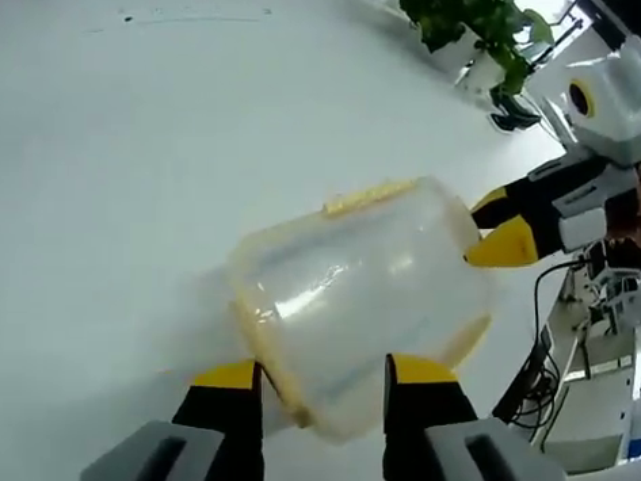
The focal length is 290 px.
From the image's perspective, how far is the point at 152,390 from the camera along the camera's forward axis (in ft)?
0.434

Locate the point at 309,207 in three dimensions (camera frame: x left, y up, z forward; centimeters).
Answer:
(0.9, 2.5, 22.2)

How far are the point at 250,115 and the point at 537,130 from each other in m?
0.901

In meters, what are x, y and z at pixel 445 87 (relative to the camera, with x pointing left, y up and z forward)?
(-0.226, 0.280, 0.436)

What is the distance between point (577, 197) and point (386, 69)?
1.119ft

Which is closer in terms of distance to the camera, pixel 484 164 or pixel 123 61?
pixel 123 61

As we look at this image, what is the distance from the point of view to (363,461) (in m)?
0.161

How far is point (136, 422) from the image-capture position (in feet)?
0.391

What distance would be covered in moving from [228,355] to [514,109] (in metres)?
0.735

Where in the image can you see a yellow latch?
[369,197]

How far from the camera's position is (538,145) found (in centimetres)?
60.1

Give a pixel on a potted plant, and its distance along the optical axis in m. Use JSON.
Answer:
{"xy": [469, 6], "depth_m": 0.340}

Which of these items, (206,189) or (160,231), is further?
(206,189)

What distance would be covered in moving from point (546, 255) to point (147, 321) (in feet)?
0.825

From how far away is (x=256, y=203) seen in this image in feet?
0.674

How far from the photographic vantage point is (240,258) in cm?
18.0

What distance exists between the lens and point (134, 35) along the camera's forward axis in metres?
0.212

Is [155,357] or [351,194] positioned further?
[351,194]

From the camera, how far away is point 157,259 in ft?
0.533

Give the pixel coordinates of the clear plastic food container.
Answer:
(361, 296)

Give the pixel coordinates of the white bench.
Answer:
(90, 155)
